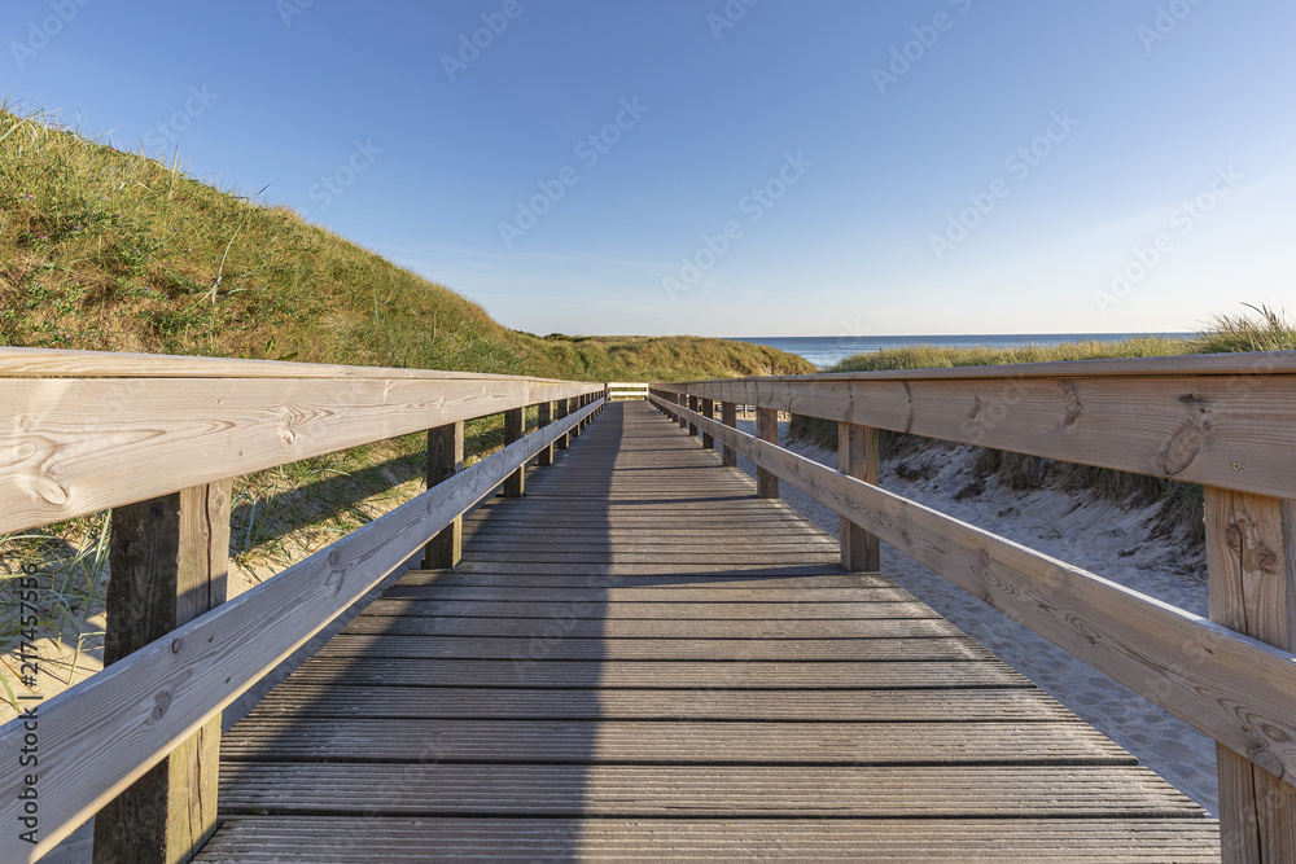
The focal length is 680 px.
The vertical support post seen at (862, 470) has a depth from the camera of 3.07 m.
